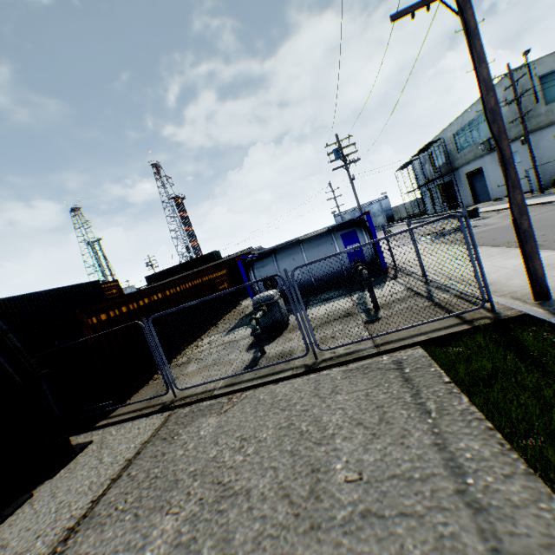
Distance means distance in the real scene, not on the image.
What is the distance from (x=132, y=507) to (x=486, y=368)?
492 cm

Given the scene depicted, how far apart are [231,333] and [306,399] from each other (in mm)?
8382

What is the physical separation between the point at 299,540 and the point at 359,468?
768 millimetres

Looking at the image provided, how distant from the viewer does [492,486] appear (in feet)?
6.59

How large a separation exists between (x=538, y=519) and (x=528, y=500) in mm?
127

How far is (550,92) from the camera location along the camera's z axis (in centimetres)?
2217

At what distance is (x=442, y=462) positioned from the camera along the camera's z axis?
232cm

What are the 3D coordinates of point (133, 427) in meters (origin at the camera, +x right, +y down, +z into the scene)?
(-2.62, 2.73, 5.04)

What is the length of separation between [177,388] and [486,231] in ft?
56.5

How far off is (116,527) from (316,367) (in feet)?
13.3

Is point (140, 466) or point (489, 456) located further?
point (140, 466)

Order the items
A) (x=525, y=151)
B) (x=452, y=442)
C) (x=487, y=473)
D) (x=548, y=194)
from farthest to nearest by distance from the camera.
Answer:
1. (x=525, y=151)
2. (x=548, y=194)
3. (x=452, y=442)
4. (x=487, y=473)

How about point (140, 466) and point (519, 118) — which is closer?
point (140, 466)

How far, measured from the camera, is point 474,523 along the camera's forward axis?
6.00 ft

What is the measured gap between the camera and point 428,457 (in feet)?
7.91

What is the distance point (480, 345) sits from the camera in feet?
15.4

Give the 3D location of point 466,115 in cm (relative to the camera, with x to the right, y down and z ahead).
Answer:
(1991, -1699, 2916)

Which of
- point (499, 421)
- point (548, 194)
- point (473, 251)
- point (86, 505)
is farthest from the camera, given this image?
point (548, 194)

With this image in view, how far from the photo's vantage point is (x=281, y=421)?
144 inches

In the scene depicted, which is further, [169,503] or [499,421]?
[499,421]

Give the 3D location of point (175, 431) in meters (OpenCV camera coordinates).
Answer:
(-1.61, 2.43, 4.38)

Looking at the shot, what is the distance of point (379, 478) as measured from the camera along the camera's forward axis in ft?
7.82

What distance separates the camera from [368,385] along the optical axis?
378 cm
